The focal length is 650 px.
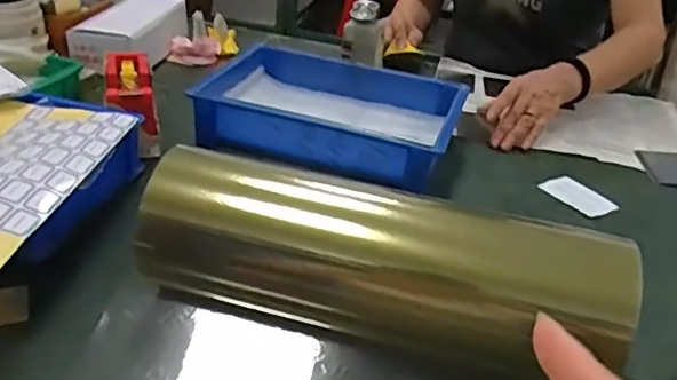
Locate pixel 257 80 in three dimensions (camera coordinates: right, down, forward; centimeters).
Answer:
(-10.8, -14.6, 86.9)

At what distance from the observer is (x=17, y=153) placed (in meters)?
0.564

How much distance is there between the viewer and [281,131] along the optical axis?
2.408 ft

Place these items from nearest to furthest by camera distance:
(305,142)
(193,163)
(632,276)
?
(632,276), (193,163), (305,142)

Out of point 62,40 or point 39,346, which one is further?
point 62,40

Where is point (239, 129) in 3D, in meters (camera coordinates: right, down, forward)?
(-0.113, -0.068, 0.740)

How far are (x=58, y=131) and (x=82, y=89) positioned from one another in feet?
0.772

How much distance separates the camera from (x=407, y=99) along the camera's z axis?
85.6cm

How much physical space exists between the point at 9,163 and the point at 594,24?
3.046 ft

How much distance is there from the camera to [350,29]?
90.4 centimetres

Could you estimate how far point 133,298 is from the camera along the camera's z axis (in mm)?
515

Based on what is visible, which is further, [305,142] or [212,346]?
[305,142]

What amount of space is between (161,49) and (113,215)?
0.413 m

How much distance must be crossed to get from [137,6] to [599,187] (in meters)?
0.699

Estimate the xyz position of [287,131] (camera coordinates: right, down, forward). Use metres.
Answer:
(-0.057, -0.066, 0.733)

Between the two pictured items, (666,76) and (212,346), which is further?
(666,76)

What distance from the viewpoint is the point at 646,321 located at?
1.850ft

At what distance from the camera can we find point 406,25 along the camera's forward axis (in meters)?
1.042

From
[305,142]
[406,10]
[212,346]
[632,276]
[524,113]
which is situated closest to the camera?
[632,276]

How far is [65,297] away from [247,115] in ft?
0.973

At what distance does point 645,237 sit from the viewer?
2.245ft

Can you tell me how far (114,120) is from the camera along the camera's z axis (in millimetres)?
643

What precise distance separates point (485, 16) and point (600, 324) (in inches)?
32.20
